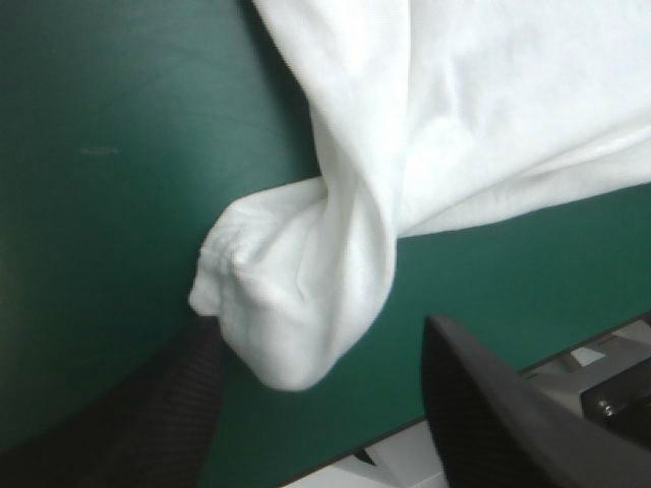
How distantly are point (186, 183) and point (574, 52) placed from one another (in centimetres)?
14.4

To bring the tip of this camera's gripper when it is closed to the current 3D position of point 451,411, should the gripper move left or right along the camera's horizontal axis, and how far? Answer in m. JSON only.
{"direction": "right", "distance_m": 0.024}

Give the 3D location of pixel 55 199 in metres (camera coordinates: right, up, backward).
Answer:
(-0.076, 0.005, -0.144)

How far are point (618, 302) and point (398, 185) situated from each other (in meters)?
0.123

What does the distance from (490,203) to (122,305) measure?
0.131 metres

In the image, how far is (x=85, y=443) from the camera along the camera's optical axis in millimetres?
68

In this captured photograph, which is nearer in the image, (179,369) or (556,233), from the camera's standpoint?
(179,369)

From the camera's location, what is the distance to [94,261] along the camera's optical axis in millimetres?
150

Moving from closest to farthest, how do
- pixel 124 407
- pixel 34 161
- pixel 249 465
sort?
pixel 124 407, pixel 34 161, pixel 249 465

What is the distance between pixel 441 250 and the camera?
0.183m

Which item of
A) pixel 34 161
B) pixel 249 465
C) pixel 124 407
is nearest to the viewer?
pixel 124 407

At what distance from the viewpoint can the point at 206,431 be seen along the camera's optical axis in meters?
0.106

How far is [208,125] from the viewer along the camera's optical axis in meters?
0.153

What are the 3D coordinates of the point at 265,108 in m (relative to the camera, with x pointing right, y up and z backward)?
(-0.017, 0.035, -0.158)

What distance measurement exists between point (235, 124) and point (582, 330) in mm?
164

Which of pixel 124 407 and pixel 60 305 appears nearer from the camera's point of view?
pixel 124 407

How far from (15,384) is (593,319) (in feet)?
0.697

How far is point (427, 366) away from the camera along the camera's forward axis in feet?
0.372

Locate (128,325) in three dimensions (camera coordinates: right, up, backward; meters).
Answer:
(-0.059, -0.033, -0.155)

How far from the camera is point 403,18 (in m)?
0.163

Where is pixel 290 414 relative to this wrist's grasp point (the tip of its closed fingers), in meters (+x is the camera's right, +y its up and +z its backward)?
(-0.012, -0.037, -0.057)

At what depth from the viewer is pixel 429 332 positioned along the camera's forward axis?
11.1 centimetres

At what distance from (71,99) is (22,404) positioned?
91mm

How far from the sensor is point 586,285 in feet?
0.681

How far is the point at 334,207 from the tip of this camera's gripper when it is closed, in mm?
53

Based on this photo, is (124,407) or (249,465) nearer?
(124,407)

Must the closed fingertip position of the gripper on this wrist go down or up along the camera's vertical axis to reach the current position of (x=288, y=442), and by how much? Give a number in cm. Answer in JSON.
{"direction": "down", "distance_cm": 4.8}
